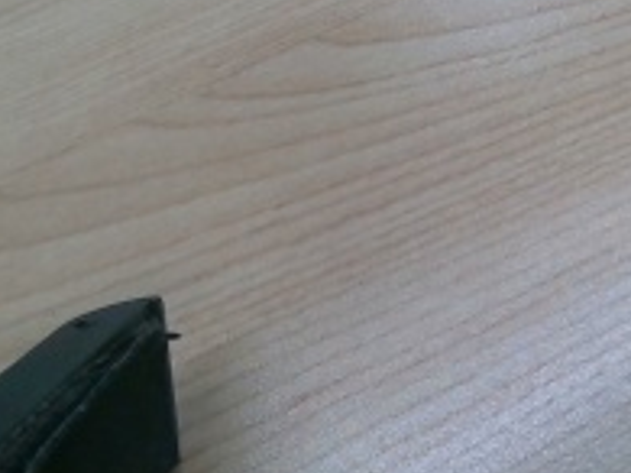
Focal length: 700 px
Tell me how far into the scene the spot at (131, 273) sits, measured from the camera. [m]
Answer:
Approx. 0.118 m.
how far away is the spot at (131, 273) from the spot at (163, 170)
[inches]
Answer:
Approx. 0.8 in.
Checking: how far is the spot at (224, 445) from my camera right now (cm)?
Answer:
Approx. 10.2 cm.
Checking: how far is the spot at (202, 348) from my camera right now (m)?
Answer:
Approx. 0.110 m.
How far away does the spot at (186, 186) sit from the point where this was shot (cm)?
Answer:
Approx. 12.5 cm.
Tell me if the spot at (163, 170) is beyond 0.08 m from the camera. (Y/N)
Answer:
Y.
